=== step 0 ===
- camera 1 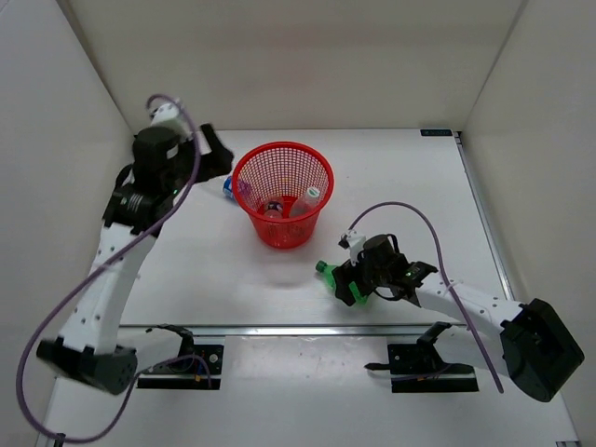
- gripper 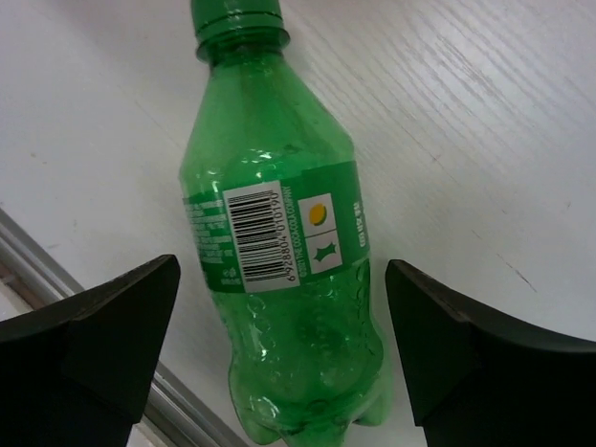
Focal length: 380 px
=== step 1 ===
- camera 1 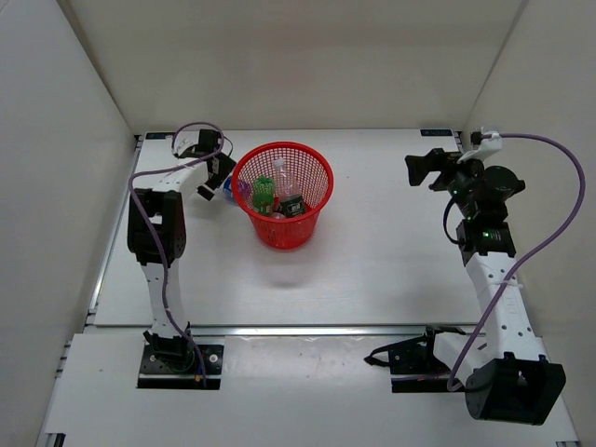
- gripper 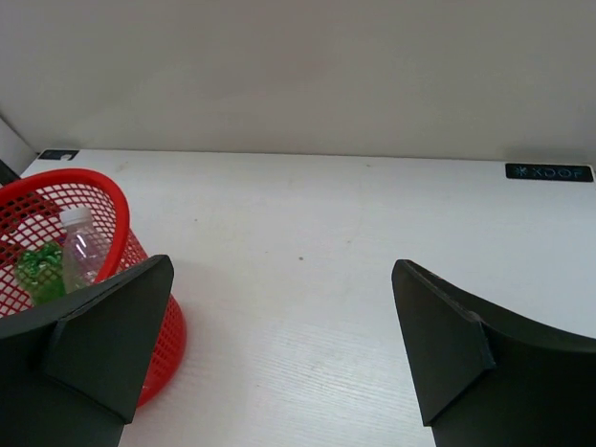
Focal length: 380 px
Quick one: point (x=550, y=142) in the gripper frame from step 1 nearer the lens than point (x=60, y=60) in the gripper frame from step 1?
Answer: Yes
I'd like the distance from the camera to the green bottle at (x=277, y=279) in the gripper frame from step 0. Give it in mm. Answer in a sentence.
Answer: It's roughly 117 mm from the lens.
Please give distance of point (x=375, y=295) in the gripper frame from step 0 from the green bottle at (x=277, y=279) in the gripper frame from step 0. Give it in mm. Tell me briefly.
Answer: 65 mm or so.
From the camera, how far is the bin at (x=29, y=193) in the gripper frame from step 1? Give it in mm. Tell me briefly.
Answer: Looks like 422 mm.
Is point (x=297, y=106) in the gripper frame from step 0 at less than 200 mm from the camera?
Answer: Yes
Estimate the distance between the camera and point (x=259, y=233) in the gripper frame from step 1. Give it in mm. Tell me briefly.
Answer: 587 mm or so.
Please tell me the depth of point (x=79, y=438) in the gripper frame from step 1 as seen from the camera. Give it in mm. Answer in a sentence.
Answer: It's about 90 mm away.
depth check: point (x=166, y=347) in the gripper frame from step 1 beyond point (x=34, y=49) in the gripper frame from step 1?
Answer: No
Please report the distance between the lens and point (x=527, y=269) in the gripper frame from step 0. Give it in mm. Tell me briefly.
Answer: Roughly 152 mm from the viewpoint.
